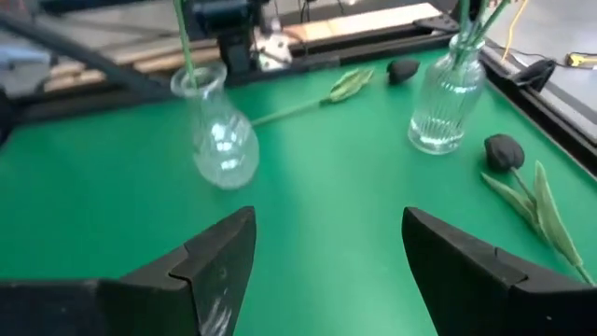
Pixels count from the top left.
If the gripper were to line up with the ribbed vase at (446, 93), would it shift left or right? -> right
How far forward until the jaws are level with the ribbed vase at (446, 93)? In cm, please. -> approximately 23.0 cm
